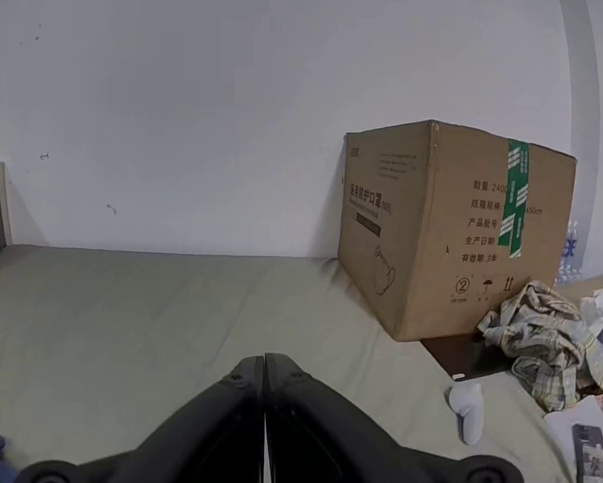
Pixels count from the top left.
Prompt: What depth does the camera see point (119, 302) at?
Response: From the lens, point (119, 302) is about 28.1in away.

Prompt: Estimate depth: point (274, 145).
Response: Point (274, 145) is at a depth of 43.1in.

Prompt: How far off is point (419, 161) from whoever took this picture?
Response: The camera is separated from point (419, 161) by 24.3in.

